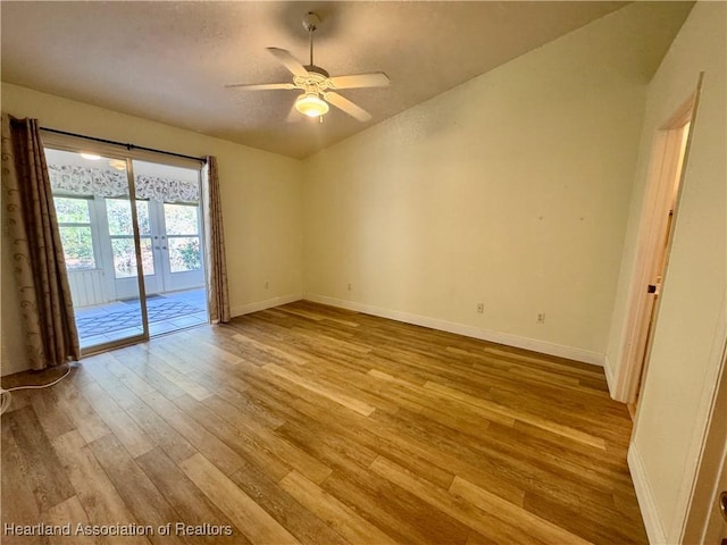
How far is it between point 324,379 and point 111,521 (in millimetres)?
1489

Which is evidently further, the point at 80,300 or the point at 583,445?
the point at 80,300

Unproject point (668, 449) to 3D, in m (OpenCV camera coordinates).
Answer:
(1.31, 0.76, 1.21)

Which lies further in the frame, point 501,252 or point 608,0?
point 501,252

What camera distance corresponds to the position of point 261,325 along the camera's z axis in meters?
3.93

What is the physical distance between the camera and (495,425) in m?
1.96

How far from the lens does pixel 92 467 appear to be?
62.6 inches

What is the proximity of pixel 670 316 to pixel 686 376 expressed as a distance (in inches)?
13.6

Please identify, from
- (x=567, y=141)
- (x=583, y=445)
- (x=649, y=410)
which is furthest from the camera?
(x=567, y=141)

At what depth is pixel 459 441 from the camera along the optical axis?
5.95 ft

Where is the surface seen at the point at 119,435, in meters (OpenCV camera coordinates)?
(-1.58, 1.06, 1.83)

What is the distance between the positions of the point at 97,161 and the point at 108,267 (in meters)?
1.68

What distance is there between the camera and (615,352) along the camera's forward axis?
96.7 inches

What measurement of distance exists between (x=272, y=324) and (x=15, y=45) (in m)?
3.28

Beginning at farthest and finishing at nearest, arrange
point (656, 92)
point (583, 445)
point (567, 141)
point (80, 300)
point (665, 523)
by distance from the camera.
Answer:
point (80, 300), point (567, 141), point (656, 92), point (583, 445), point (665, 523)

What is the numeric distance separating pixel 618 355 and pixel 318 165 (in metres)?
4.53

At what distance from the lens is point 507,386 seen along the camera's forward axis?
2436mm

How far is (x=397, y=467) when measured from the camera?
5.28ft

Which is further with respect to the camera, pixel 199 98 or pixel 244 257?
pixel 244 257

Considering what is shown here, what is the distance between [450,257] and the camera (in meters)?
3.60

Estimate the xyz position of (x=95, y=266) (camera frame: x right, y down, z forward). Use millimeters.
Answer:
(-4218, -99, 4449)

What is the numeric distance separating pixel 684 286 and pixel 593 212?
1767 mm

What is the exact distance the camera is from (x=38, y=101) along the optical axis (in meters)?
2.51
